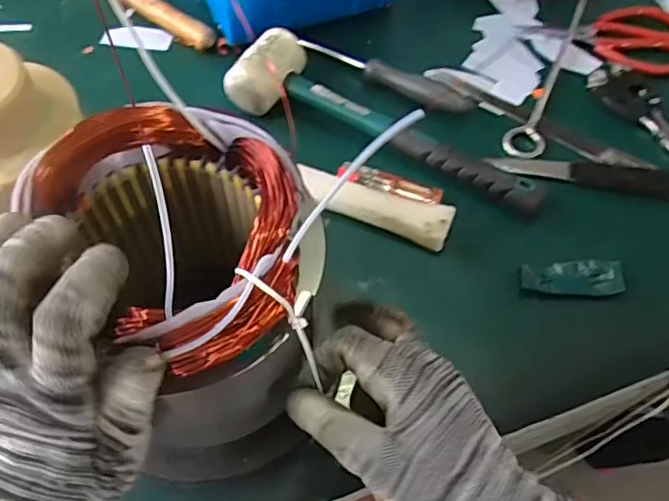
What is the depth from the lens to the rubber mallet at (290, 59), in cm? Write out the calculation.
Opposite edges: (226, 72), (544, 192)
Actual span parallel to the image plane: about 29.0 cm
Span in the image = sqrt((544 - 226)^2 + (192 - 72)^2) = 340 px
Focal length: about 570 px
Depth = focal length * actual span / span in the image = 570 * 29.0 / 340 = 48.6 cm
